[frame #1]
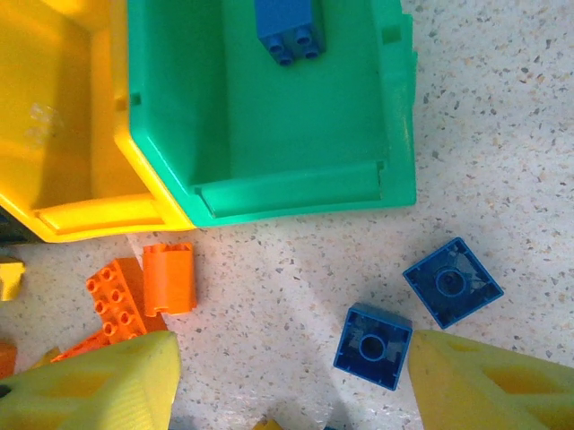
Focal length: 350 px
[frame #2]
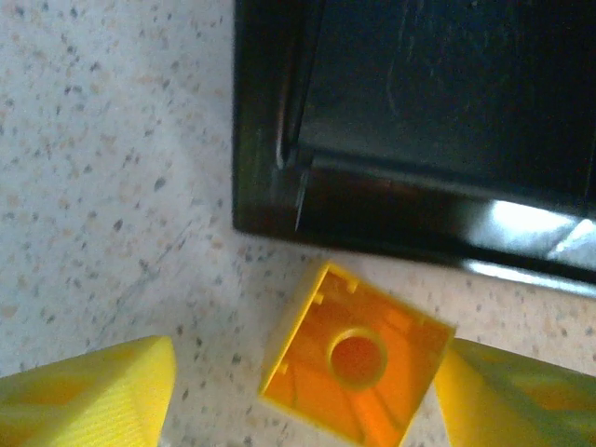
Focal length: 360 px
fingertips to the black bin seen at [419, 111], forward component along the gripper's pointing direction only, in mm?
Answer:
56
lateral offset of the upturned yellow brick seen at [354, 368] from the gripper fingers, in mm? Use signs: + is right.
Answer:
11
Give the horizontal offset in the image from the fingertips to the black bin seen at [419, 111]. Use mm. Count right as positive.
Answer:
38
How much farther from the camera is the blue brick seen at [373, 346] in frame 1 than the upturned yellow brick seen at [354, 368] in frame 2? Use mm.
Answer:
99
